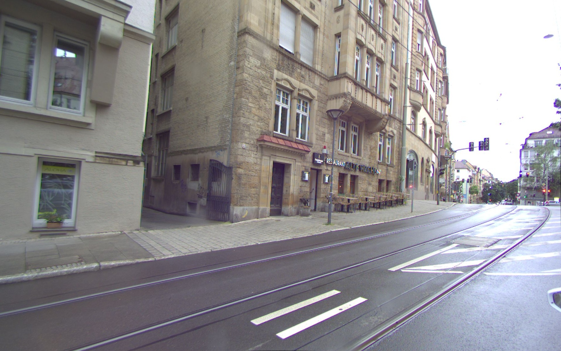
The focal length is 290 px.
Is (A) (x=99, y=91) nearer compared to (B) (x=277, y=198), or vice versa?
(A) (x=99, y=91)

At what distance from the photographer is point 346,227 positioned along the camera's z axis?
10.2m

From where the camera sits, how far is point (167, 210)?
14.9 metres

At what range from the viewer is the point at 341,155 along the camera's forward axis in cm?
1621

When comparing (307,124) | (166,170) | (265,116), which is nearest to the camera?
(265,116)

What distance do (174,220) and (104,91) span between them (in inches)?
189

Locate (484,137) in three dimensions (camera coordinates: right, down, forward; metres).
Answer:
(21.27, -4.06, 30.28)

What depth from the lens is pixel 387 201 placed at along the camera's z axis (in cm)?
2022

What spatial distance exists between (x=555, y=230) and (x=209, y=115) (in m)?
13.0

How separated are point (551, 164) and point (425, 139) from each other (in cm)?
7514

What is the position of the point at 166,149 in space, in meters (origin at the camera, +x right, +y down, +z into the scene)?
(-6.33, -1.49, 15.68)

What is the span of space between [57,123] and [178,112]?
7837 mm

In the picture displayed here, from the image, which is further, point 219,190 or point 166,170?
point 166,170

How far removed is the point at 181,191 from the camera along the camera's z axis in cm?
1372

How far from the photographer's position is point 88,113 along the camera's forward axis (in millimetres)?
7605

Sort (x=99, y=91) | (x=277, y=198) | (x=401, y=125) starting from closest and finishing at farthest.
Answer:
(x=99, y=91) → (x=277, y=198) → (x=401, y=125)

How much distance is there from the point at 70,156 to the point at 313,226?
7.26m

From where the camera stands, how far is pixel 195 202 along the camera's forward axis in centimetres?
1258

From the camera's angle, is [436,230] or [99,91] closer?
[99,91]

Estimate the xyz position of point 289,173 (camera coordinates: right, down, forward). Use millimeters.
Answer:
(291, -196, 12912)

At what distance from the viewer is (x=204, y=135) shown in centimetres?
1256

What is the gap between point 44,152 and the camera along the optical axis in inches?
275

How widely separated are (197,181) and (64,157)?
5.52 metres
